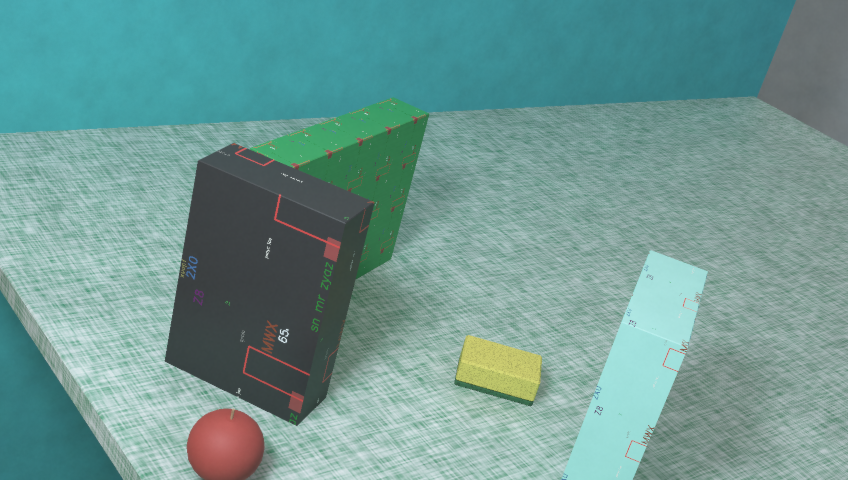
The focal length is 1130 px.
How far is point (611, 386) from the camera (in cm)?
101.4
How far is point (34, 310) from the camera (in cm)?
116.8
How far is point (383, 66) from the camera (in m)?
1.836
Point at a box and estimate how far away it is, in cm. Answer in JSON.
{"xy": [638, 371], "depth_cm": 100.0}
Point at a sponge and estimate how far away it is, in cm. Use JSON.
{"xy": [499, 370], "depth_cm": 122.0}
